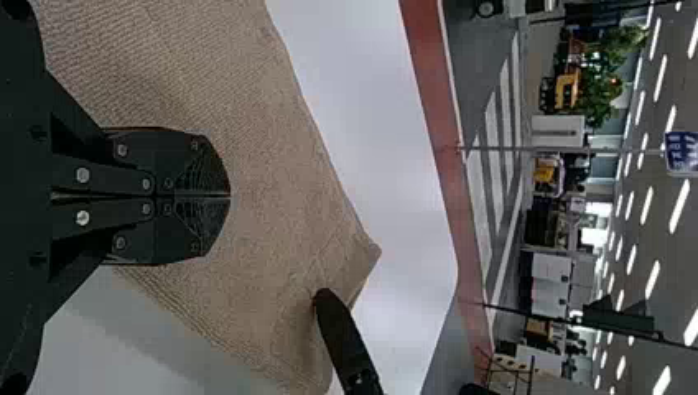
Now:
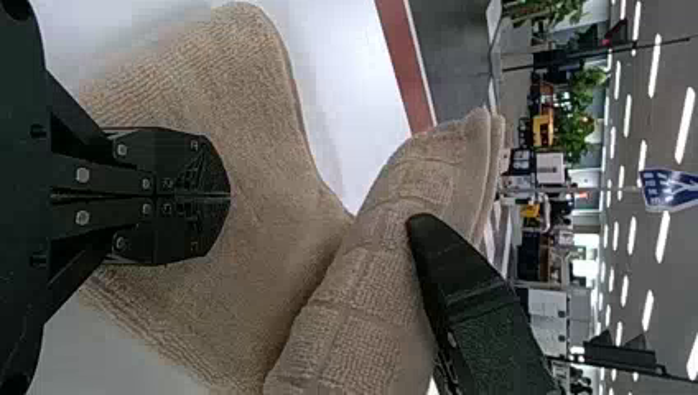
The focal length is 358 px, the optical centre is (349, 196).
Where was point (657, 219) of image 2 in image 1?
[676, 191]
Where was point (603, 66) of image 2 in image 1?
[641, 23]
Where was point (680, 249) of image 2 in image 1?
[696, 220]
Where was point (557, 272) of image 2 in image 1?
[564, 238]
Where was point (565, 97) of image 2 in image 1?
[595, 57]
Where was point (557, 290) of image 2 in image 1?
[562, 255]
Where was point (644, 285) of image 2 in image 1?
[652, 254]
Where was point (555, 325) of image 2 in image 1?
[557, 289]
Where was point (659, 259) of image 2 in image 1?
[672, 229]
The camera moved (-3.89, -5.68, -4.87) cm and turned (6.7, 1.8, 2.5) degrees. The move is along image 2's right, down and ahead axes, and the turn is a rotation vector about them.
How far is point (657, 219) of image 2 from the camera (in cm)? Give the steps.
In image 1: (676, 191)
Lens distortion: small
With the camera's turn undone = (676, 191) rotated by (-6.7, -1.8, -2.5) degrees = (657, 219)
Parallax in x = 657 - 657 = 0 px, too small to triangulate
Depth: about 679.6 cm
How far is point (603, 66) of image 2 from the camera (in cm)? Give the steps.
In image 1: (641, 23)
Lens distortion: small
With the camera's turn undone = (641, 23) rotated by (-6.7, -1.8, -2.5) degrees = (603, 64)
Parallax in y = 64 - 66 = -2 px, too small to triangulate
Depth: about 1100.5 cm
